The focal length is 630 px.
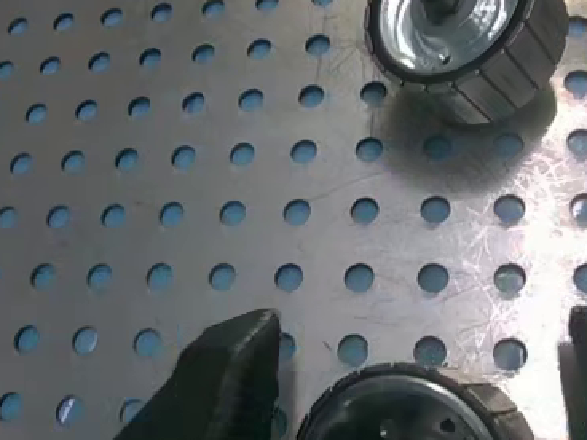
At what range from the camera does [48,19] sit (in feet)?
0.612

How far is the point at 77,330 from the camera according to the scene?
0.139 m

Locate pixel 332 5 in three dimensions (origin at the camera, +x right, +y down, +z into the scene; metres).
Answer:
(0.010, -0.053, 0.159)

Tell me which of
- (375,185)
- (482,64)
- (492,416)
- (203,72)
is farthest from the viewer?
(203,72)

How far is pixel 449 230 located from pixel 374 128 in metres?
0.030

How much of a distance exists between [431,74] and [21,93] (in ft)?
0.376

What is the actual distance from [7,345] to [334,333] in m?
0.074

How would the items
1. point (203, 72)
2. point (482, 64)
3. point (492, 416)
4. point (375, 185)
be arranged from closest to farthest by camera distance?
point (492, 416), point (482, 64), point (375, 185), point (203, 72)

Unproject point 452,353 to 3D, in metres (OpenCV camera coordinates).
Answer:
(0.030, 0.025, 0.113)

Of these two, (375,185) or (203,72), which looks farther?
(203,72)

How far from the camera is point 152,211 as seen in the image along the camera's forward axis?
0.483 ft

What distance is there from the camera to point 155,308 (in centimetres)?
13.6

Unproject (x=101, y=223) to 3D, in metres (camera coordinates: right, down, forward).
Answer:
(-0.044, 0.001, 0.150)

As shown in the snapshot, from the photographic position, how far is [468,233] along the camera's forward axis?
122 mm

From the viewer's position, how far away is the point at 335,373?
117 mm

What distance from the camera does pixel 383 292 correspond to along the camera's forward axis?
0.401 feet

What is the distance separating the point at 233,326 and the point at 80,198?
0.069 metres

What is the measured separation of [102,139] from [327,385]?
0.086 metres

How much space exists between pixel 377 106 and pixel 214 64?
0.146 feet

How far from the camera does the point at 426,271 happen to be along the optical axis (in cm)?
12.2

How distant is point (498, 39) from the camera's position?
0.361 ft

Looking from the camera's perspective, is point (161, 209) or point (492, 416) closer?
point (492, 416)
